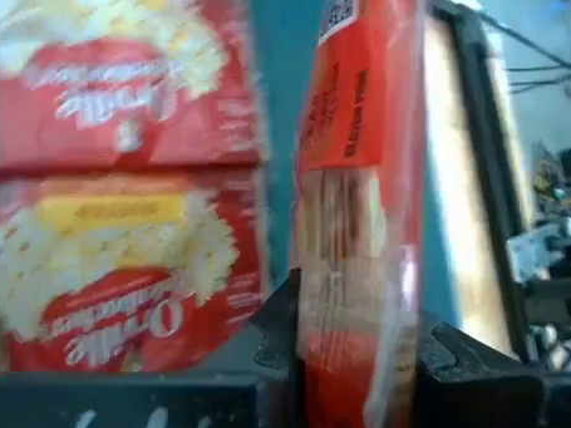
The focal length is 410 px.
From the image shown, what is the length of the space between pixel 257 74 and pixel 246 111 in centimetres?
2.5

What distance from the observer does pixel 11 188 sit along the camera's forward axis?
6.05 inches

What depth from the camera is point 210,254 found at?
21.0cm

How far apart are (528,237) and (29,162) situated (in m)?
0.543

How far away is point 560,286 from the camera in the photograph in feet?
1.484

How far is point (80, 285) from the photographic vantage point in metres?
0.167

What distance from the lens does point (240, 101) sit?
22.5cm

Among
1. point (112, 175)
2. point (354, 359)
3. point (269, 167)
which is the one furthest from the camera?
point (269, 167)

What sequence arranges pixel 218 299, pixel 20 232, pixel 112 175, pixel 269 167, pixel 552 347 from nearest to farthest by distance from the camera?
pixel 20 232
pixel 112 175
pixel 218 299
pixel 269 167
pixel 552 347

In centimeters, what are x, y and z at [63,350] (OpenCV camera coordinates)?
(-8.8, 5.4, 16.0)

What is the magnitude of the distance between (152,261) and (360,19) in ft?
0.502

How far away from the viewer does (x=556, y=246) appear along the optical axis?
55.9cm

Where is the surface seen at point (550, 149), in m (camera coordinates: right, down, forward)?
(2.154, -0.521, 3.256)

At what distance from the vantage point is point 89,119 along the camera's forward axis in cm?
16.8

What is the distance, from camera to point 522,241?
0.496 m

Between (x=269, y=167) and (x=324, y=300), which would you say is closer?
(x=324, y=300)

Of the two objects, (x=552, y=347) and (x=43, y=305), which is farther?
(x=552, y=347)

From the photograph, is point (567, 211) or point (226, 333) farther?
point (567, 211)

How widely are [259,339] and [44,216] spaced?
13.1cm

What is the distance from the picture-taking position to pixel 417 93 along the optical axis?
63mm

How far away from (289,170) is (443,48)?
35.7cm

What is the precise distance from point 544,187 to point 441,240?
346.4 centimetres

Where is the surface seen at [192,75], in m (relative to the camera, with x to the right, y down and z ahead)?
(-0.046, -0.068, 0.203)
